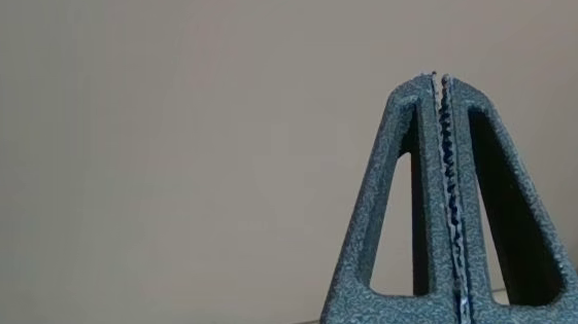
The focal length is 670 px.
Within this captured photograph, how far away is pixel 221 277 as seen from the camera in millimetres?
842

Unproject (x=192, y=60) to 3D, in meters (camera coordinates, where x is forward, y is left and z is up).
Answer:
(0.651, 0.090, 0.099)

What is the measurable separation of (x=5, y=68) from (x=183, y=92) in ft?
0.518

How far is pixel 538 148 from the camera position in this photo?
2.620 ft

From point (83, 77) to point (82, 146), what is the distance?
3.15 inches

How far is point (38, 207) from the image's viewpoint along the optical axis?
73.1 cm

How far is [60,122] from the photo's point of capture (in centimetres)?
67.4

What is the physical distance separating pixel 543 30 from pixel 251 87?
0.318 meters

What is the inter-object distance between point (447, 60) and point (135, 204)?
37.2 centimetres

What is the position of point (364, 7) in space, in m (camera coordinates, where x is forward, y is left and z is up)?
(0.641, -0.075, 0.152)

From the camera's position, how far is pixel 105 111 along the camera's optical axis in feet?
2.210

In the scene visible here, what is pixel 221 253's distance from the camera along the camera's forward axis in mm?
817

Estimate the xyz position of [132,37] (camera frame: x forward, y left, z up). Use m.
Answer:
(0.629, 0.141, 0.115)

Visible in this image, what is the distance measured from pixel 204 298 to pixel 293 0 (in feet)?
1.357

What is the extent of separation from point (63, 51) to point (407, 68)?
333 millimetres

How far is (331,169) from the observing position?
2.513 feet

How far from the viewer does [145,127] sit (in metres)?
0.691

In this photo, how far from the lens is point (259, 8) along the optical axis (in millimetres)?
627
